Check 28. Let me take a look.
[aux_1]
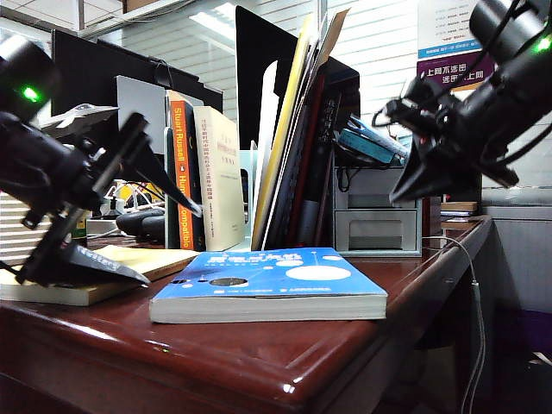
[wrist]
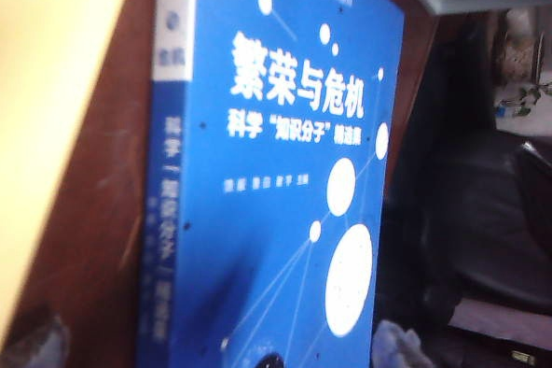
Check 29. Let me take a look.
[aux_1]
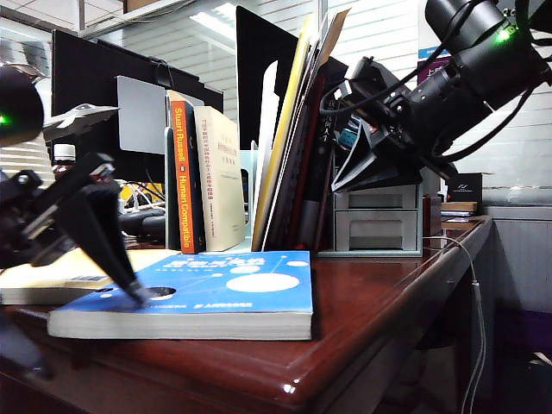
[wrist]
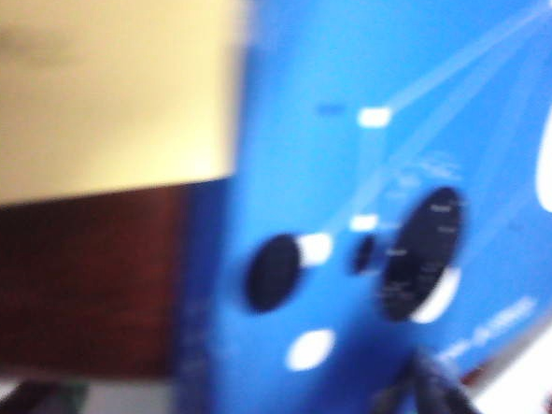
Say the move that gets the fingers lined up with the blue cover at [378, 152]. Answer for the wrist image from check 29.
right 2.3 cm / up 5.2 cm
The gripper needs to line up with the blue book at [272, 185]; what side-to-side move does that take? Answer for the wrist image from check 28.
right 1.3 cm
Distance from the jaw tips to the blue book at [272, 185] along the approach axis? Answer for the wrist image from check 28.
6.5 cm
